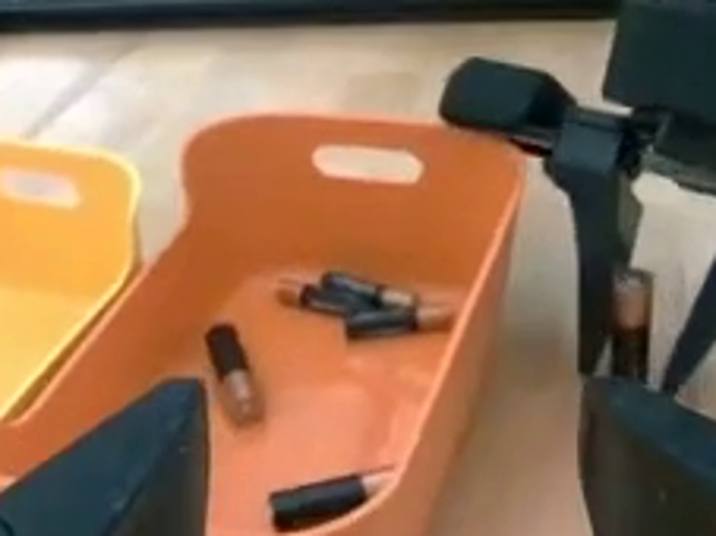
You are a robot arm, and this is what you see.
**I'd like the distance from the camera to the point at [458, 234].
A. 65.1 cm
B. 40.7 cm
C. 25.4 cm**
B. 40.7 cm

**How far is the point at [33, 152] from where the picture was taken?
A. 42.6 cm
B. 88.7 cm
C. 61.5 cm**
A. 42.6 cm

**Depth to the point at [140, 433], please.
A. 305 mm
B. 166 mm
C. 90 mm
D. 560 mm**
C. 90 mm

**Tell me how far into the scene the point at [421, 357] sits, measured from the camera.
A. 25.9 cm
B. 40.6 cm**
B. 40.6 cm

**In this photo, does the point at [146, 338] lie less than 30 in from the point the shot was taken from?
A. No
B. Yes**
B. Yes

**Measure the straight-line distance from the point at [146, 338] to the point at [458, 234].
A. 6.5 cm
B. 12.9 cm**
B. 12.9 cm

